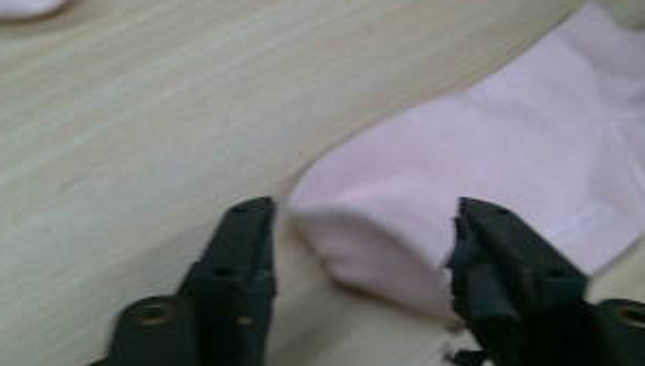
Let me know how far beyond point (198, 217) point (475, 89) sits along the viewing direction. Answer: 4.0 cm
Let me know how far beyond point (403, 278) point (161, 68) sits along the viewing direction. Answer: 3.0 cm
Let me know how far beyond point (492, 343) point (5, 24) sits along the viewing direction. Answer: 7.4 cm
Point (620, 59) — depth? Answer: 19.2 cm
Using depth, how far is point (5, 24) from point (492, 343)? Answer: 16.8 cm
